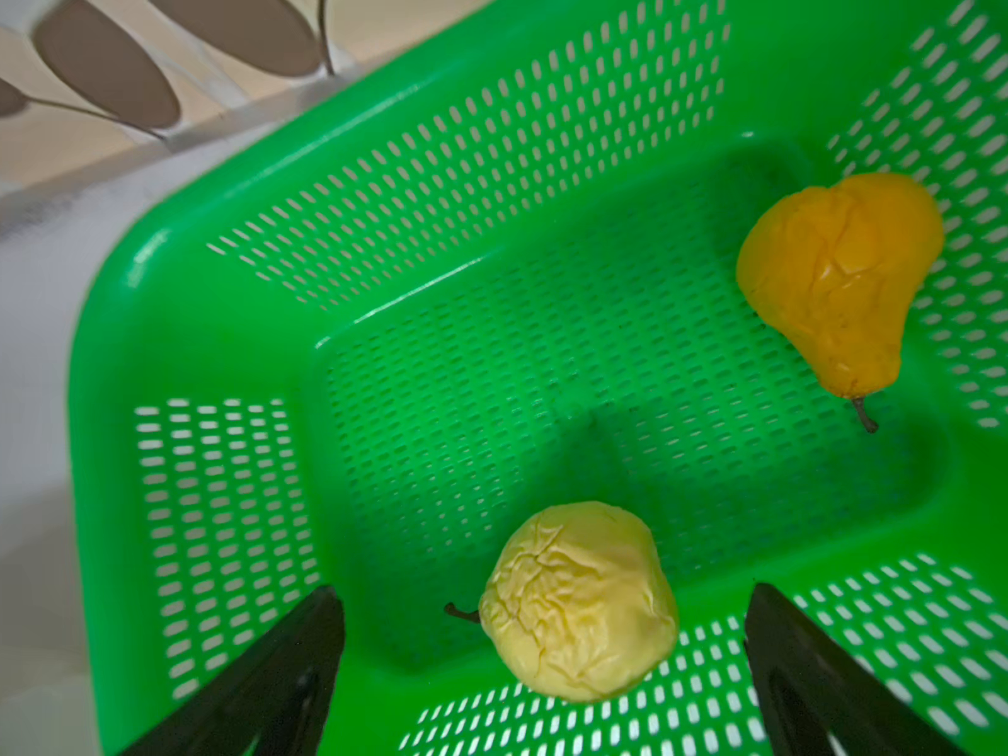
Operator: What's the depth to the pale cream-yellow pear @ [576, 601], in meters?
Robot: 0.15 m
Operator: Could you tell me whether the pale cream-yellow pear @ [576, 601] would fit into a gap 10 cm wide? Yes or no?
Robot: Yes
